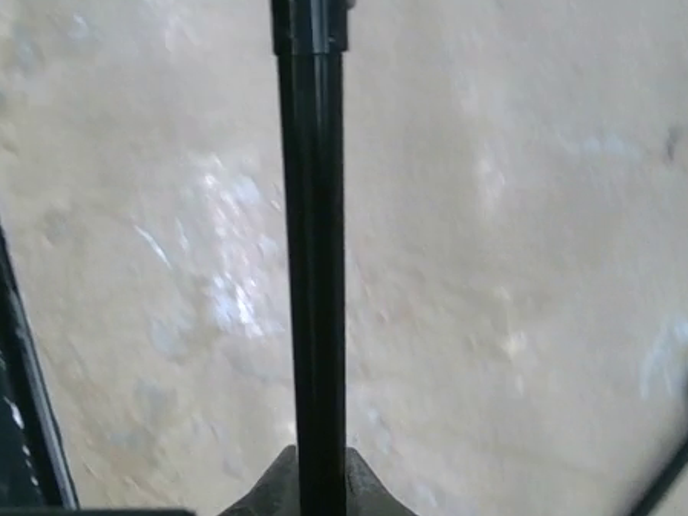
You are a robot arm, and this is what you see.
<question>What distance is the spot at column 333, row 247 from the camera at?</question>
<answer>0.090 m</answer>
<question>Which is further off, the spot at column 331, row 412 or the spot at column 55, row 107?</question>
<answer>The spot at column 55, row 107</answer>
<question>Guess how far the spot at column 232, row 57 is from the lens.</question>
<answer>0.242 m</answer>
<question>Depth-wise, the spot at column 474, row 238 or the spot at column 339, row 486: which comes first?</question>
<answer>The spot at column 339, row 486</answer>
